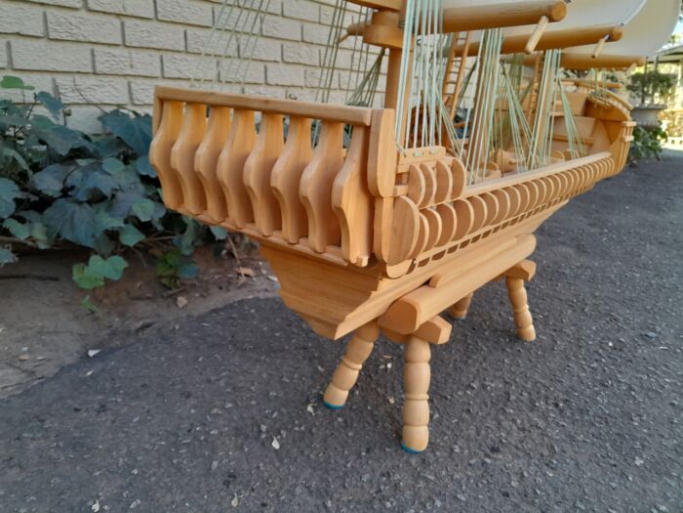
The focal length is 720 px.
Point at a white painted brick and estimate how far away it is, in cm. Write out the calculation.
Location: (50, 56)
Edge pixels: (11, 52), (92, 60)
Size in the image = √((92 − 11)² + (60 − 52)²) = 81 px
Physical size ≈ 20.9 cm
Distance = focal length × physical size / size in the image = 720 × 20.9 / 81 = 185.8 cm
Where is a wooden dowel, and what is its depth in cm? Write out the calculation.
Location: (269, 106)
Edge pixels: (154, 92), (371, 115)
Size in the image = √((371 − 154)² + (115 − 92)²) = 218 px
Physical size ≈ 29.1 cm
Distance = focal length × physical size / size in the image = 720 × 29.1 / 218 = 96.1 cm
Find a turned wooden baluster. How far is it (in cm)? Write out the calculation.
Location: (354, 201)
Edge pixels: (354, 128), (355, 264)
Size in the image = √((355 − 354)² + (264 − 128)²) = 136 px
Physical size ≈ 17.4 cm
Distance = focal length × physical size / size in the image = 720 × 17.4 / 136 = 92.1 cm
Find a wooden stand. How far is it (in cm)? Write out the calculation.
Location: (422, 354)
Edge pixels: (331, 408), (534, 274)
Size in the image = √((534 − 331)² + (408 − 274)²) = 243 px
Physical size ≈ 45.1 cm
Distance = focal length × physical size / size in the image = 720 × 45.1 / 243 = 133.6 cm
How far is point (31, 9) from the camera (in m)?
1.785
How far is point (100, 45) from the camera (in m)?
1.943
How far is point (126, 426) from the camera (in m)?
1.364
